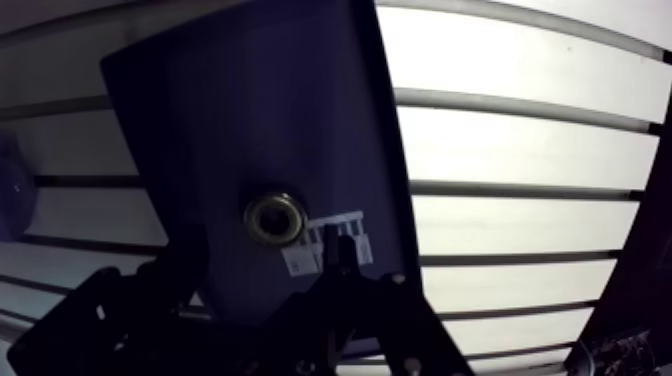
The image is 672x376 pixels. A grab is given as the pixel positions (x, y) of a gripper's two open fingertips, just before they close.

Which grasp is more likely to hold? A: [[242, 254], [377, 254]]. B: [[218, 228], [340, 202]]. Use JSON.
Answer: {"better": "B", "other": "slips"}

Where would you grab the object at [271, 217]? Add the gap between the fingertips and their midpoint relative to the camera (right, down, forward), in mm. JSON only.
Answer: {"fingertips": [[227, 206], [325, 230]], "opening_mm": 55, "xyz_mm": [-30, 11, 206]}

